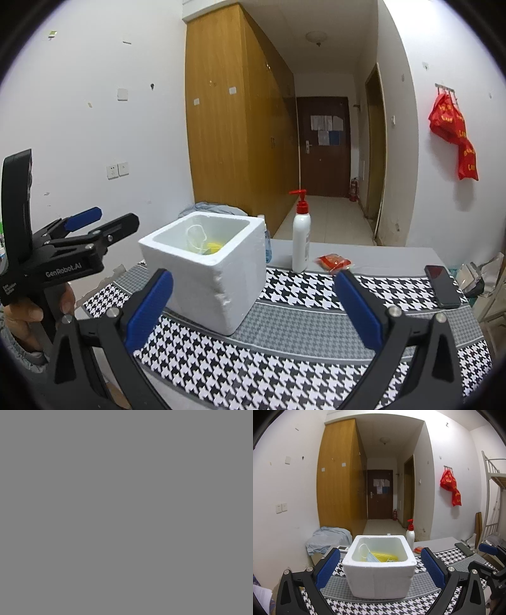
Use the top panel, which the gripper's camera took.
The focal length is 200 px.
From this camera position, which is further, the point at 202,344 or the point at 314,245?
the point at 314,245

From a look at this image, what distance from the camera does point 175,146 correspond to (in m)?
1.472

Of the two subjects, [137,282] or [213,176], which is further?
[213,176]

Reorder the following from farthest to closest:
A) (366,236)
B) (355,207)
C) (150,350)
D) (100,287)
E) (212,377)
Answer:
1. (355,207)
2. (366,236)
3. (100,287)
4. (150,350)
5. (212,377)

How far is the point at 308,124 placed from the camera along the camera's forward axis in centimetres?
342.0

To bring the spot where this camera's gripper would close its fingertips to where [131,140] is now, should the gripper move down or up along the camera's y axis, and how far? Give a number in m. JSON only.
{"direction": "up", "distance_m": 0.548}

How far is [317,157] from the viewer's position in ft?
11.780

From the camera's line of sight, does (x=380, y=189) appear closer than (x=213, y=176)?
No

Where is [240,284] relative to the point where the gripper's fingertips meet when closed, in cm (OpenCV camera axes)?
(-2.1, 7.8, 17.3)

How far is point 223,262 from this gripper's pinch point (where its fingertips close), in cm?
12.8

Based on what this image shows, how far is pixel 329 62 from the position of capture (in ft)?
7.755

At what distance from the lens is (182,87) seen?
4.587 feet

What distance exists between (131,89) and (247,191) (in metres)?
1.236

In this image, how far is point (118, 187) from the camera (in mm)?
1025

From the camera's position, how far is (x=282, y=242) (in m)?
0.607

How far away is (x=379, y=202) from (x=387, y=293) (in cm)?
257.2

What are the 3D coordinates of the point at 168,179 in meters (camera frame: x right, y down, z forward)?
(-0.692, -0.290, 1.448)

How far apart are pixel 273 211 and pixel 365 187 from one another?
1.638 meters

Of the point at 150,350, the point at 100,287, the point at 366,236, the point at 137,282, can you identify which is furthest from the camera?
the point at 366,236

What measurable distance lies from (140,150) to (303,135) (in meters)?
3.188

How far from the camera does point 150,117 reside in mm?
1173

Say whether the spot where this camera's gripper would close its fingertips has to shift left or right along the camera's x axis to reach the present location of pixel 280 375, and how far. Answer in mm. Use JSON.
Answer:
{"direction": "right", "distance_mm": 39}

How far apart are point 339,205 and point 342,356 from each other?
11.021 feet

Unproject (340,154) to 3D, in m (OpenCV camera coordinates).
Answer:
(1.705, -1.181, 3.388)

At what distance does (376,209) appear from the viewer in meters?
2.430

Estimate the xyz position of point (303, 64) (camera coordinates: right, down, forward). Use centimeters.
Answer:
(87.8, -266.7, 257.4)

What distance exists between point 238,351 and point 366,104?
3094 mm
